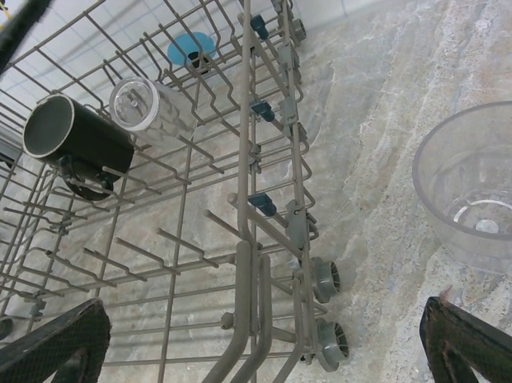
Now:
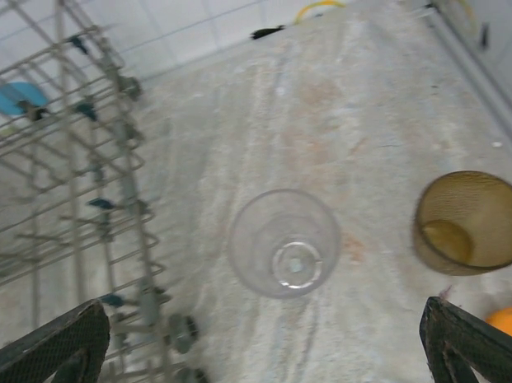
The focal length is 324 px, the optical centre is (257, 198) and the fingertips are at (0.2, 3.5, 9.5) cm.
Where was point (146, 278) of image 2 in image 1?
[298, 201]
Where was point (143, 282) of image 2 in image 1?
[295, 203]
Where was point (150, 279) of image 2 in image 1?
[302, 203]
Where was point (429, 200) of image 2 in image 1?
out of view
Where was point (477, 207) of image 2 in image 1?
out of view
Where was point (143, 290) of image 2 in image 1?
[294, 210]
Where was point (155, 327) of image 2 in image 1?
[304, 253]
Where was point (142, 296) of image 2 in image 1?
[292, 217]
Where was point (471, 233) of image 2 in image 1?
out of view
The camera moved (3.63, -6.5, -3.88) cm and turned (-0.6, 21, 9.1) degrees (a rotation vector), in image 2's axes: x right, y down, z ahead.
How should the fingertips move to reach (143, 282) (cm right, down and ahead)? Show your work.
Same point in image 1: (295, 203)
Lens distortion: small
Without the rotation = (295, 203) rotated by (0.6, -21, -9.1) degrees = (175, 203)
Disparity in y = 203 − 282 = -79 px
Pixels from centre = 203 − 198 = 5 px
Depth = (focal length × move down − pixels from centre × move ahead) ÷ disparity = (324 × (-6.5) − 5 × (-3.88)) ÷ (-79) = (-2106 − (-19.4)) ÷ (-79) = -2086.6 ÷ (-79) = 26.4 cm
Right of the camera = (x − centre x) × depth ÷ focal length = (143 − 257) × 26.4 ÷ 324 = -9.3 cm
Down from the camera = (y − centre y) × depth ÷ focal length = (282 − 198) × 26.4 ÷ 324 = 6.8 cm
From the fingertips = (right, down, depth) − fingertips = (-9.3, 6.8, 26.4) − (0.2, 3.5, 9.5) = (-9.5, 3.3, 16.9) cm
Is that point where the fingertips would close? no
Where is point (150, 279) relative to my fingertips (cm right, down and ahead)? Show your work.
Same point in image 1: (302, 203)
Lens distortion: small
Without the rotation = (302, 203) rotated by (0.6, -21, -9.1) degrees = (182, 202)
Disparity in y = 202 − 279 = -77 px
Pixels from centre = 202 − 198 = 4 px
Depth = (focal length × move down − pixels from centre × move ahead) ÷ disparity = (324 × (-6.5) − 4 × (-3.88)) ÷ (-77) = (-2106 − (-15.52)) ÷ (-77) = -2090.48 ÷ (-77) = 27.1 cm
Right of the camera = (x − centre x) × depth ÷ focal length = (150 − 257) × 27.1 ÷ 324 = -8.9 cm
Down from the camera = (y − centre y) × depth ÷ focal length = (279 − 198) × 27.1 ÷ 324 = 6.8 cm
From the fingertips = (right, down, depth) − fingertips = (-8.9, 6.8, 27.1) − (0.2, 3.5, 9.5) = (-9.1, 3.3, 17.6) cm
Is that point where the fingertips would close? no
